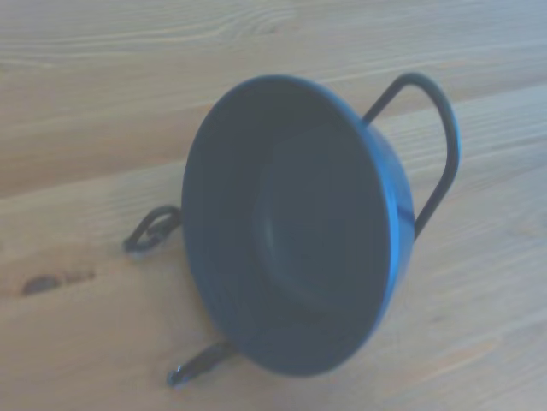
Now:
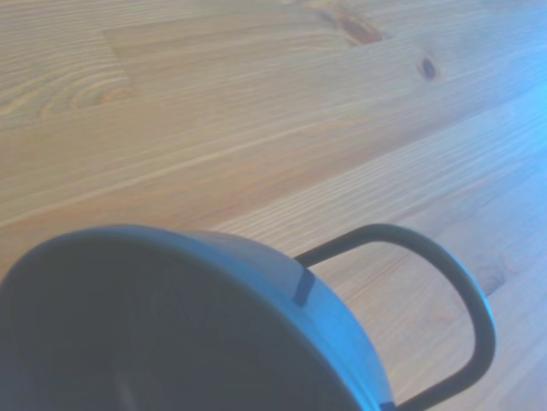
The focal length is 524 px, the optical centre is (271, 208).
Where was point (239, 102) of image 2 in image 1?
[381, 40]
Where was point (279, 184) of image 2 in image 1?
[400, 105]
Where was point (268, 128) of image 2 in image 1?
[402, 62]
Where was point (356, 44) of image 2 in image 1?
out of view
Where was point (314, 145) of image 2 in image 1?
[440, 79]
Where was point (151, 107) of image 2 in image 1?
[310, 38]
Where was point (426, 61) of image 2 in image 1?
out of view
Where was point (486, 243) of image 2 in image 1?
out of view
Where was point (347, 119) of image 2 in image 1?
[478, 62]
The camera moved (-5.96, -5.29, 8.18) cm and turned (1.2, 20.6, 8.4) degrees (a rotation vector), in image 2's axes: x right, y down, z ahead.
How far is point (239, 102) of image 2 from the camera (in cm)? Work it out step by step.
Same point in image 1: (381, 40)
Lens distortion: small
Without the rotation = (381, 40) rotated by (-1.2, -20.6, -8.4) degrees = (166, 52)
Shift in x = 166 - 239 = -73 px
Pixels from centre = 166 - 271 = -105 px
Depth = (focal length * move right - pixels from centre * move ahead) / shift = (524 * (-5.96) - (-105) * 8.18) / (-73) = (-3123.04 - (-858.9)) / (-73) = -2264.14 / (-73) = 31.0 cm
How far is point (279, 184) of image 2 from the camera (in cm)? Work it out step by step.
Same point in image 1: (400, 105)
Lens distortion: small
Without the rotation = (400, 105) rotated by (-1.2, -20.6, -8.4) degrees = (194, 115)
Shift in x = 194 - 279 = -85 px
Pixels from centre = 194 - 271 = -77 px
Depth = (focal length * move right - pixels from centre * move ahead) / shift = (524 * (-5.96) - (-77) * 8.18) / (-85) = (-3123.04 - (-629.86)) / (-85) = -2493.18 / (-85) = 29.3 cm
